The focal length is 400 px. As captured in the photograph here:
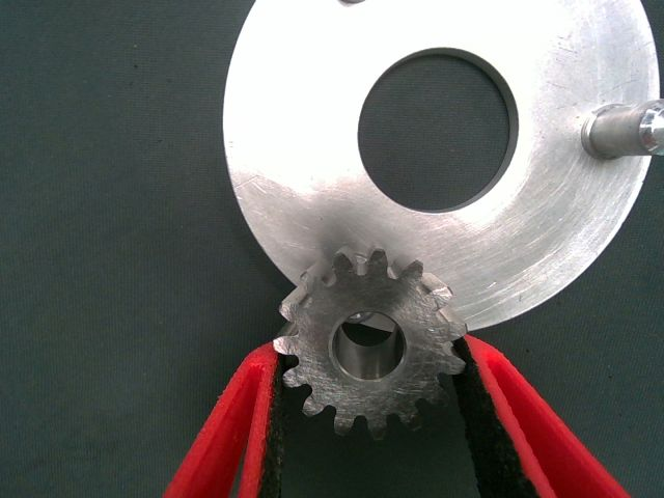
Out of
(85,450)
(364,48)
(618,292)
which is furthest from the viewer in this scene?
(85,450)

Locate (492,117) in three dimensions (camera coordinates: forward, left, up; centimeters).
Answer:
(12.7, -5.1, 4.4)

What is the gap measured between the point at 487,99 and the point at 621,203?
0.055 meters

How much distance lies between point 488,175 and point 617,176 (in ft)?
0.129

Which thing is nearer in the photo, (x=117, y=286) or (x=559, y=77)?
(x=559, y=77)

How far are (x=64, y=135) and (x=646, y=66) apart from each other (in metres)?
0.186

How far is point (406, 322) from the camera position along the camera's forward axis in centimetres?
8.4

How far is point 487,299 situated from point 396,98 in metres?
0.073

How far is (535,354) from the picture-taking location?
0.480 feet

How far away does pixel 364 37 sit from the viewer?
118 mm

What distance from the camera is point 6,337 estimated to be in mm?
151

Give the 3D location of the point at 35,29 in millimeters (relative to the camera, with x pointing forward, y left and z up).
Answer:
(127, 96, 72)

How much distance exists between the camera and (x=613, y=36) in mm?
116

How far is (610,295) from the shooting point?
0.141 m

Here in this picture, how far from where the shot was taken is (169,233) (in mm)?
140

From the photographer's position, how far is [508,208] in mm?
128

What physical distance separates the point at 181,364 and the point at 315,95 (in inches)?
4.28

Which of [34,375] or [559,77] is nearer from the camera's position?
[559,77]

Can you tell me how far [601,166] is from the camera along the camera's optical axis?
0.124m

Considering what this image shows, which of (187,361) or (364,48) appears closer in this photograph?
(364,48)

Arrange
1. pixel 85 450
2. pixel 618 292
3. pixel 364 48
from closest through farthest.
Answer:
pixel 364 48
pixel 618 292
pixel 85 450

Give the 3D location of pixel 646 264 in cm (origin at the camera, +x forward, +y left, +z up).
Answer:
(13.8, -10.9, -0.3)

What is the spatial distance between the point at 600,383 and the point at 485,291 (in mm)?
62
